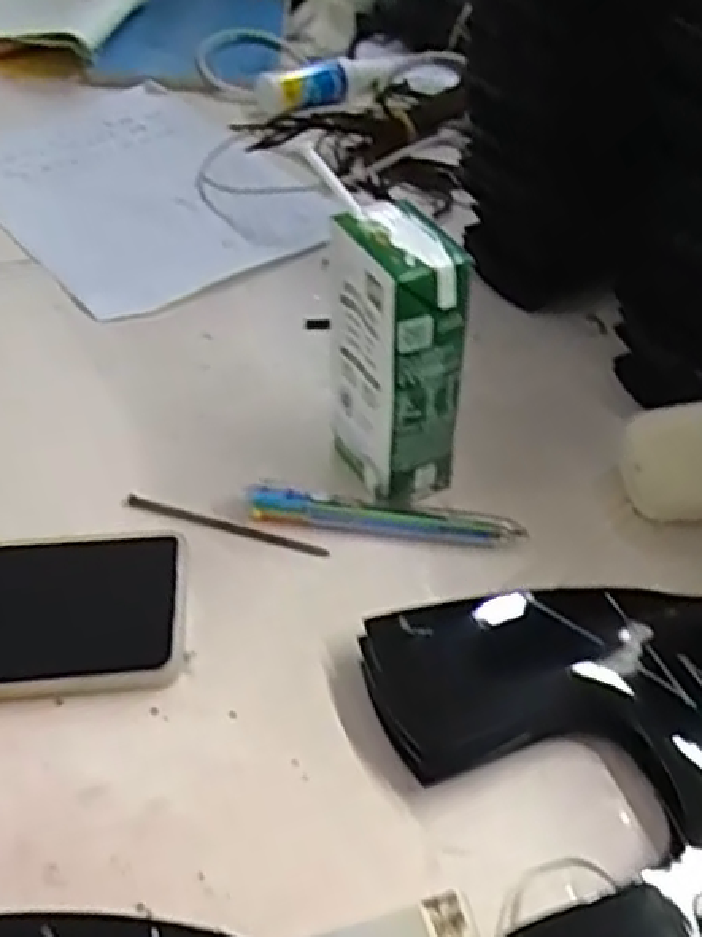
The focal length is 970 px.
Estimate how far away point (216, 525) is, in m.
0.45
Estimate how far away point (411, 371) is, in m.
0.41
